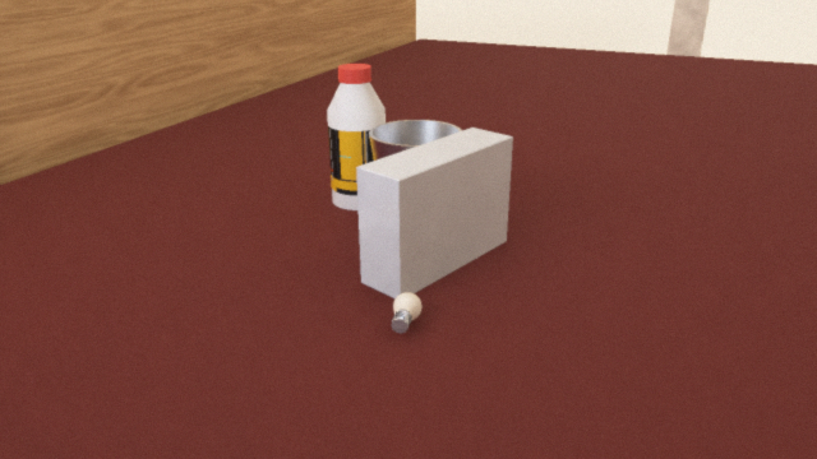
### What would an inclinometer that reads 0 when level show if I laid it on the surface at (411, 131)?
roughly 81 deg

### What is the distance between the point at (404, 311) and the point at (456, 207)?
roughly 10.0 cm

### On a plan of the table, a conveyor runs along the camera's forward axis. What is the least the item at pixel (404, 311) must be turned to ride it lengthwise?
roughly 12 deg

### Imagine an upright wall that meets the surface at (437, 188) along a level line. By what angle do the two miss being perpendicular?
roughly 90 deg

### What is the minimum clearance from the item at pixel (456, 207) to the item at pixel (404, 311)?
roughly 1.3 cm

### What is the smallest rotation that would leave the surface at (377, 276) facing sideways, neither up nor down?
roughly 0 deg

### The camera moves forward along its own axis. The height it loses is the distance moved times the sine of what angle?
roughly 25 deg

